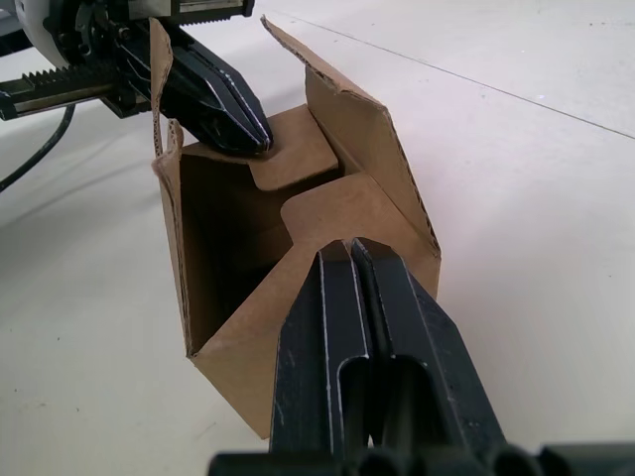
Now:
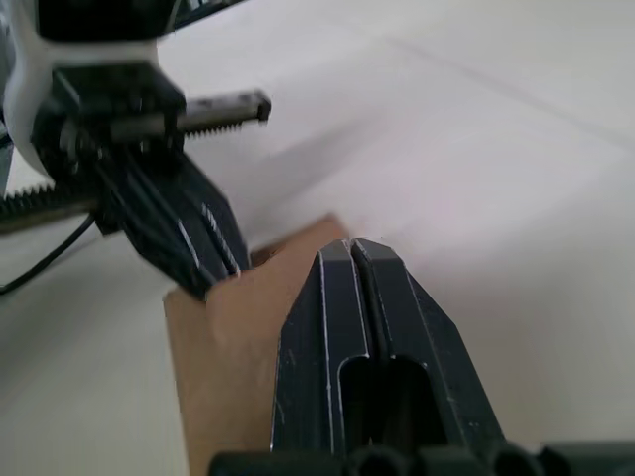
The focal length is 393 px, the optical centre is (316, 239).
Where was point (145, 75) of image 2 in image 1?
out of view
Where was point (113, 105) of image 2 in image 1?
out of view
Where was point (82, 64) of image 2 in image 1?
out of view
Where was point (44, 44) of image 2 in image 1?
out of view
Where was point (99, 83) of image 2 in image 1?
out of view
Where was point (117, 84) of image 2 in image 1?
out of view
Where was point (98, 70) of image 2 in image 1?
out of view
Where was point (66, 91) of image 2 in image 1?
out of view
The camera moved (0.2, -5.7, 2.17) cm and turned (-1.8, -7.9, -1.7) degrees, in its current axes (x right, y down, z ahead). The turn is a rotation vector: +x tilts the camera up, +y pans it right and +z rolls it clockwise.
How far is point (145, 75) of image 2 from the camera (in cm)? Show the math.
In image 1: out of view, so can't triangulate
Estimated depth ≈ 13.8 cm
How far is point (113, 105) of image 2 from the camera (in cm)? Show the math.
In image 1: out of view, so can't triangulate
Estimated depth ≈ 12.4 cm
